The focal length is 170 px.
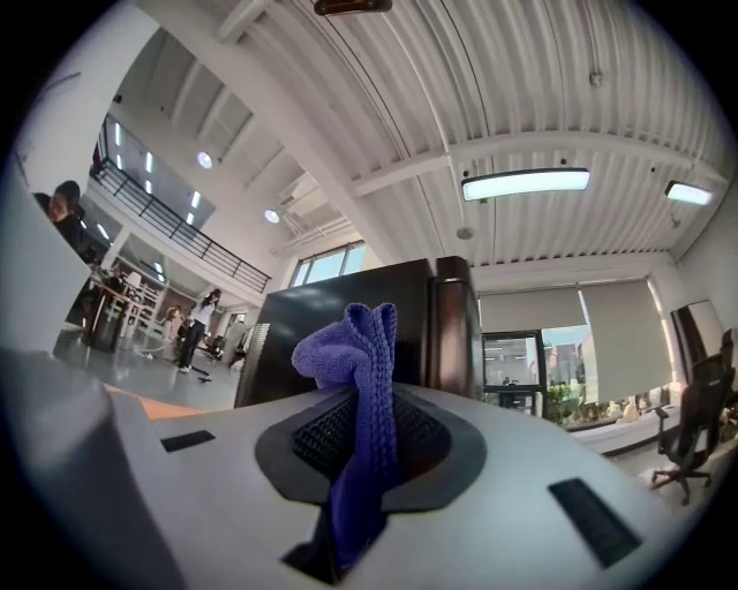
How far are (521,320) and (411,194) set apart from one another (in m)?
2.500

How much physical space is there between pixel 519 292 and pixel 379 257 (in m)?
2.398

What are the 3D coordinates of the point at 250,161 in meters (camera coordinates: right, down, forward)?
(-4.080, -4.477, 4.140)

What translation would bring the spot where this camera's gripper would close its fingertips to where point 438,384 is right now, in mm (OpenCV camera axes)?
(54, 11, 11)

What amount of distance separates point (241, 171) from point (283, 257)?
3708 millimetres

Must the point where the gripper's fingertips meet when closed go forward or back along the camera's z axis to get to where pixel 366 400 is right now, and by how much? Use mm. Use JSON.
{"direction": "back", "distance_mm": 21}

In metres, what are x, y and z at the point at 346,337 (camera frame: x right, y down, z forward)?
(-0.018, 0.024, 0.106)

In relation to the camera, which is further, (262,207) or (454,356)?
(262,207)

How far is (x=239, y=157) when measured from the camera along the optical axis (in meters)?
3.907

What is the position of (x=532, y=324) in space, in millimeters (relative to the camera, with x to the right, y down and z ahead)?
(2455, 415, 2170)

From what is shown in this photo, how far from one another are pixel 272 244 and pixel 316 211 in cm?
251.1

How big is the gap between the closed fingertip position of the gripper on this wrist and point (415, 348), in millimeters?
53

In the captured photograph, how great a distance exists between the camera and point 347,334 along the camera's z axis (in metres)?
0.107

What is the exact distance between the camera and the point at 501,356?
2268mm

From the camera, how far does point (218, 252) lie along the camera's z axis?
15.306ft

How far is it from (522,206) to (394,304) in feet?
7.967

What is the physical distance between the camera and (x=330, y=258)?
18.989 feet

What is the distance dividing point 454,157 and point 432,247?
1.402 metres

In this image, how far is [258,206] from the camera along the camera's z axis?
215.86 inches

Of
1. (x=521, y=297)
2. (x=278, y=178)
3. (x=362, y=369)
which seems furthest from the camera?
(x=278, y=178)

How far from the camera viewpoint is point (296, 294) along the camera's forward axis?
0.278 m

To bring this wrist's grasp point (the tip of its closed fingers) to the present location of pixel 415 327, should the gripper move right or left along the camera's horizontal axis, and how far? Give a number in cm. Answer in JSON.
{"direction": "right", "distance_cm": 4.2}

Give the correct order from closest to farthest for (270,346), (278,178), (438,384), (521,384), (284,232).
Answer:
(438,384) < (270,346) < (521,384) < (278,178) < (284,232)

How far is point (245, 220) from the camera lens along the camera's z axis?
5199mm

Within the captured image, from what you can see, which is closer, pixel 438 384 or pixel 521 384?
pixel 438 384

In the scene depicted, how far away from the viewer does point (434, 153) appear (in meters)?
1.236
